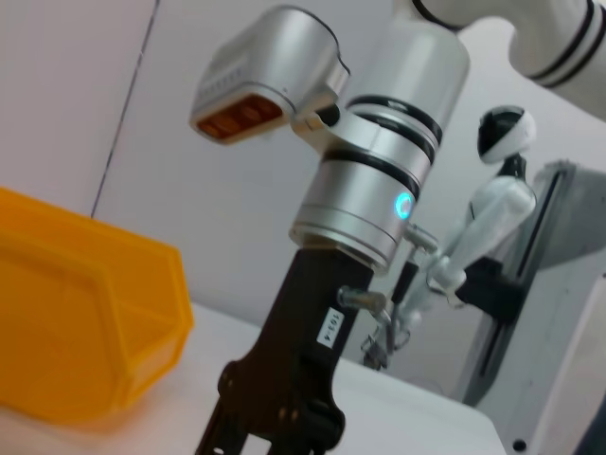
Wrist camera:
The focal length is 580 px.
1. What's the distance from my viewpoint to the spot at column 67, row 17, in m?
The spot at column 67, row 17 sits about 0.641 m away.
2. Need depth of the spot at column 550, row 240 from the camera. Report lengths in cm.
That's 187.3 cm.
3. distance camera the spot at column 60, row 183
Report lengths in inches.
Maybe 29.3 in.
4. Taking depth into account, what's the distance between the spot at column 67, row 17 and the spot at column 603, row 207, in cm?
Roughly 167.6 cm in a straight line.
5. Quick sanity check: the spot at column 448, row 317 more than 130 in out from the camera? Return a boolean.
False
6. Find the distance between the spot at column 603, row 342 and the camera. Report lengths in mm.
Close to 2633 mm.
